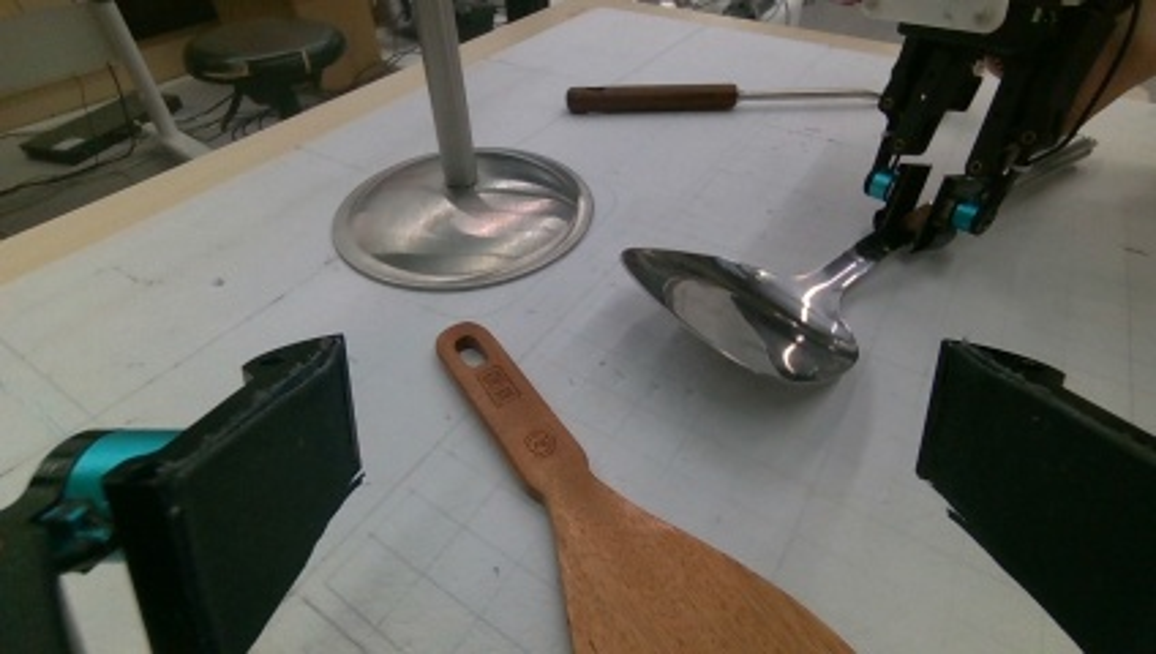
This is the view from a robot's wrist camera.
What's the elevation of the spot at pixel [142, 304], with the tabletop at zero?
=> Its height is 0.0 cm.
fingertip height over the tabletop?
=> The drop is 10.3 cm.
